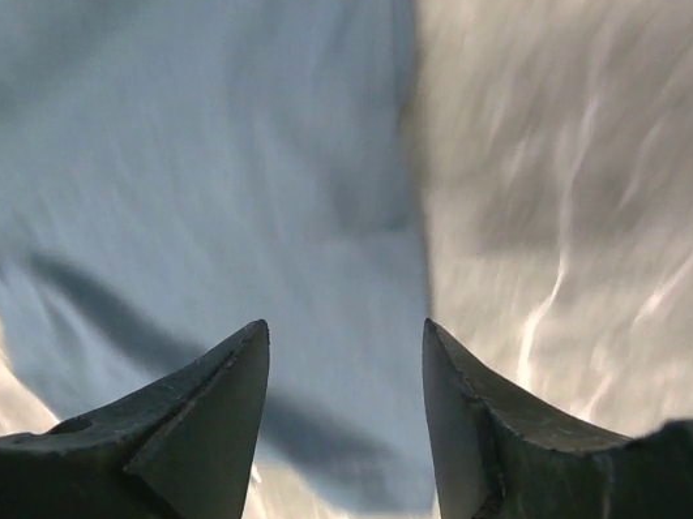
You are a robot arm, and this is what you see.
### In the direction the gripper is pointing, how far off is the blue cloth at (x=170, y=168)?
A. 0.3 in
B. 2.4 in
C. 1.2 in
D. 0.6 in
B

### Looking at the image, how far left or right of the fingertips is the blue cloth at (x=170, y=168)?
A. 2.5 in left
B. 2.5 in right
A

